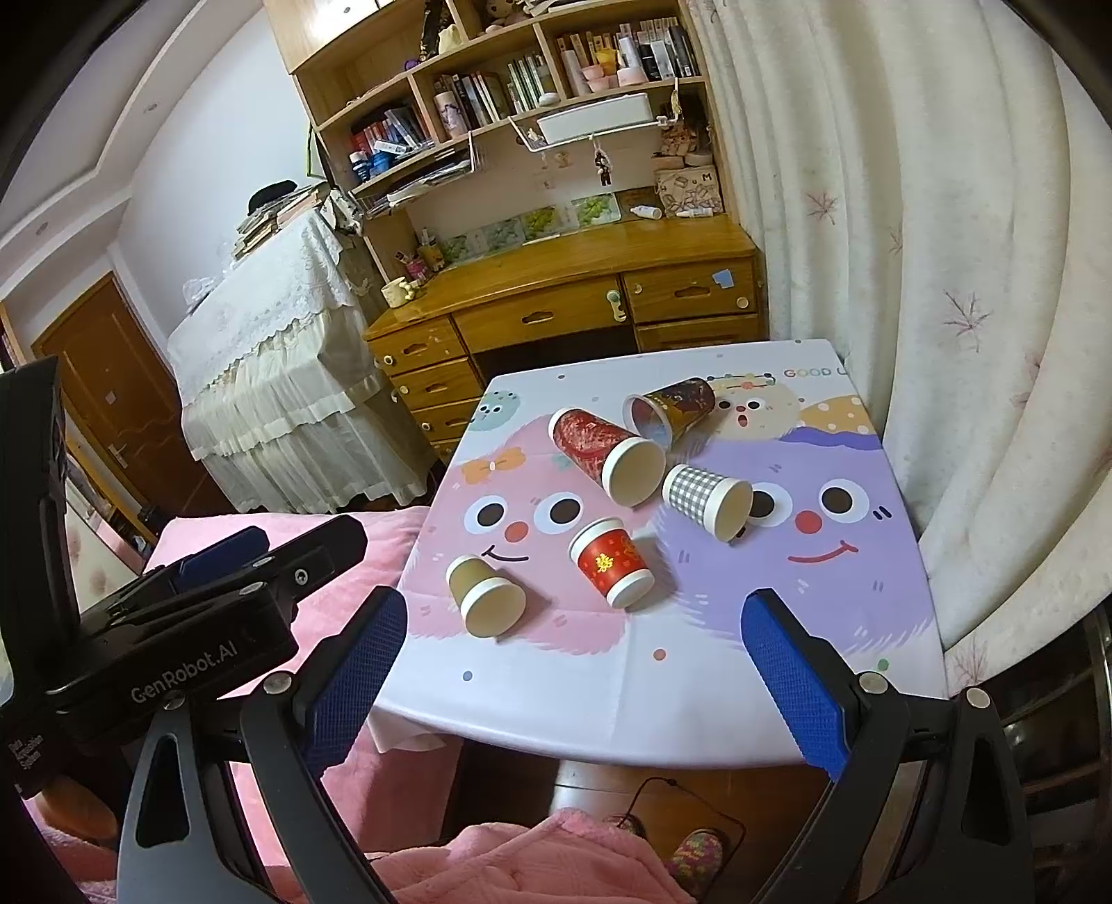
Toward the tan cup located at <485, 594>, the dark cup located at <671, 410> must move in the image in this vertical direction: down.
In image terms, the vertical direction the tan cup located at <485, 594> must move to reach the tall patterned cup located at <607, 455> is up.
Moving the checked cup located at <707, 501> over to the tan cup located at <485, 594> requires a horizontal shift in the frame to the left.
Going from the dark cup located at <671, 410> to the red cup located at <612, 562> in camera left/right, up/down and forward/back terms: 4.4 inches left, 7.9 inches down and 6.7 inches back.
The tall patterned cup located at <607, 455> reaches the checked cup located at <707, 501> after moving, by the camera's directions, 4.5 inches right, 2.3 inches down and 3.9 inches back.
